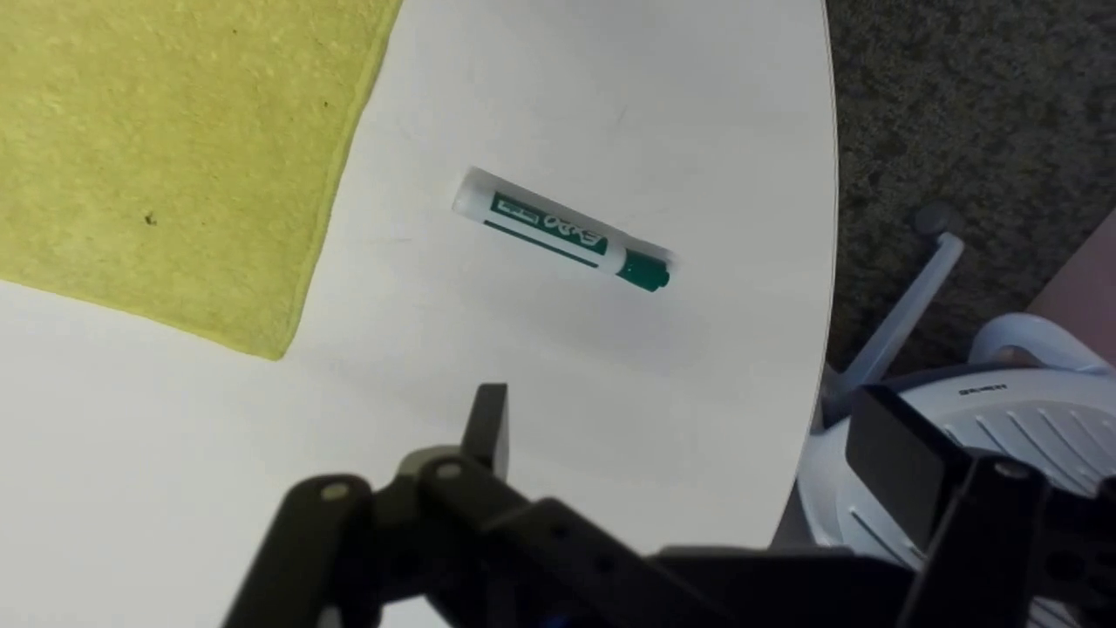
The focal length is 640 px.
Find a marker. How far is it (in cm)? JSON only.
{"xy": [486, 201], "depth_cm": 31.1}
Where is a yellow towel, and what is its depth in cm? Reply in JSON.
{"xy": [184, 101], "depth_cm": 29.4}
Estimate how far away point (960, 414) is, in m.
0.738
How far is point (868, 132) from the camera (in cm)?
105.1
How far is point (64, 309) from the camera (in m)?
0.333
